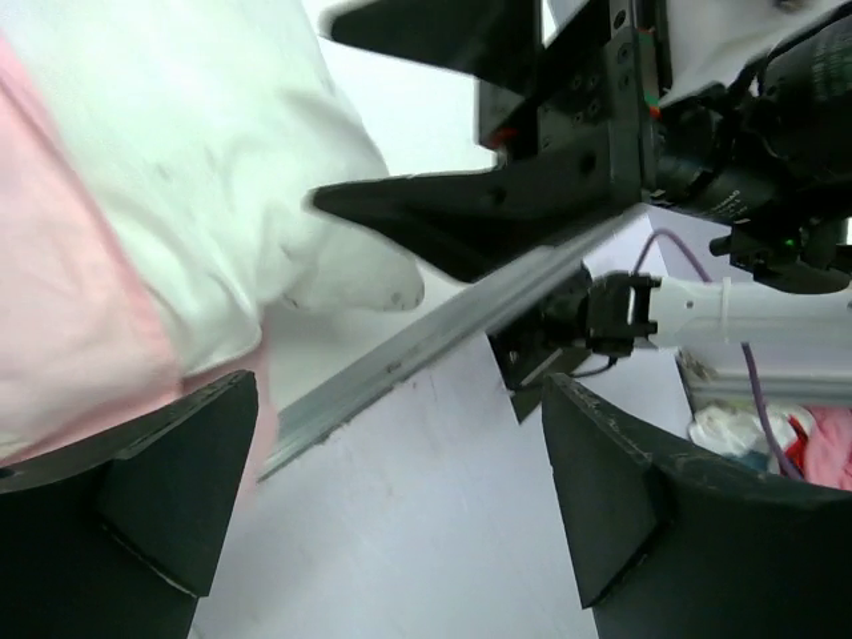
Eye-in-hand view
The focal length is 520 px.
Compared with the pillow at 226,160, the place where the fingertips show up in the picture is lower.
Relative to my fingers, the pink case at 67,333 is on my left.
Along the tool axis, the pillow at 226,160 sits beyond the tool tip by 13.1 cm.
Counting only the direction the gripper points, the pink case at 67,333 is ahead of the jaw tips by 5.0 cm.
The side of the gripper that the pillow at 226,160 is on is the left.
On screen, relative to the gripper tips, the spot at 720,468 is lower.
